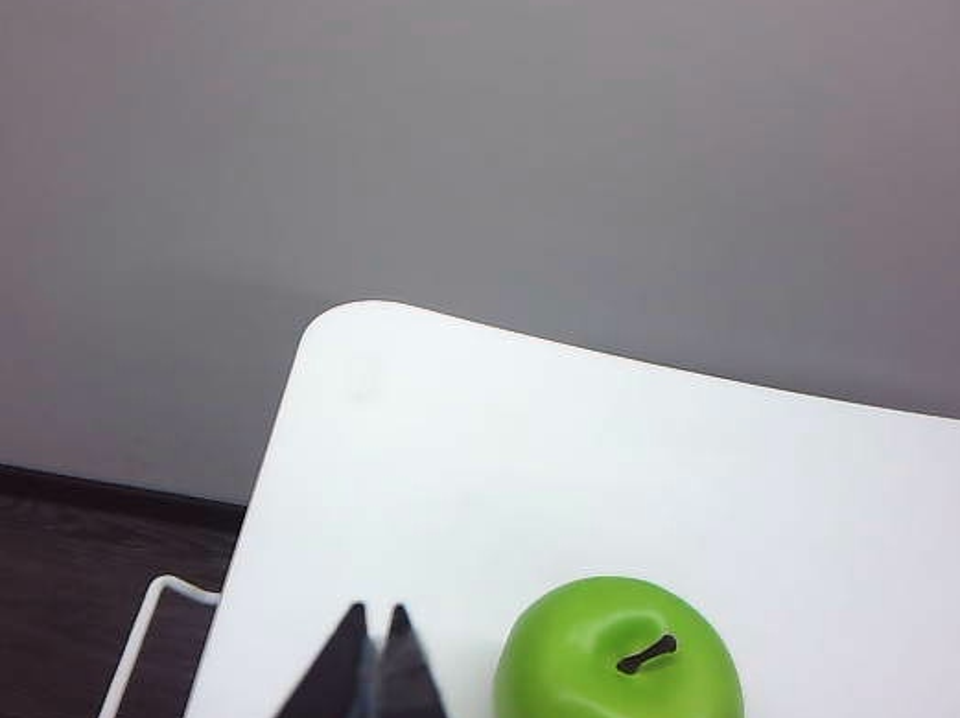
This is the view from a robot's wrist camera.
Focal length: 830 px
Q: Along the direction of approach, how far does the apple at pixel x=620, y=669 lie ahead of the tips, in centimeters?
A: It's 11.3 cm.
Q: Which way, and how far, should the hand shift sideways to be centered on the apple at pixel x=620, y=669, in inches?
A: Maybe 2.4 in to the right.
